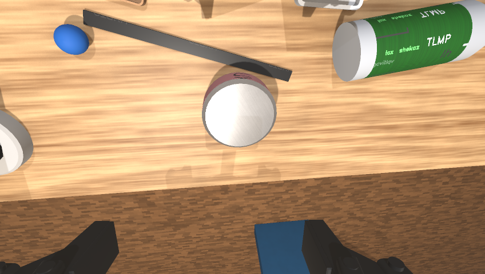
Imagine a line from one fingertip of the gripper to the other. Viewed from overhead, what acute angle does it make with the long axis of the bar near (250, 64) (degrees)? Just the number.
15

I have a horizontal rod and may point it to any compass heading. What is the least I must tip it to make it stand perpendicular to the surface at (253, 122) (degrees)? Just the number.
90

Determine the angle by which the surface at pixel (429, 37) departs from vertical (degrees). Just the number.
75

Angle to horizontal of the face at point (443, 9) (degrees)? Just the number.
67

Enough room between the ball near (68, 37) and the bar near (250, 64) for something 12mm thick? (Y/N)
N.

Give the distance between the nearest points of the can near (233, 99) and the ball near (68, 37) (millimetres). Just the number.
122

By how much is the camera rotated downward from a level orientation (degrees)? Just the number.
59

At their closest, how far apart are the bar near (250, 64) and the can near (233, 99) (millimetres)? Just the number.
3

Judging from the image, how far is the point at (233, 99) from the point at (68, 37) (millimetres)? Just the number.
160

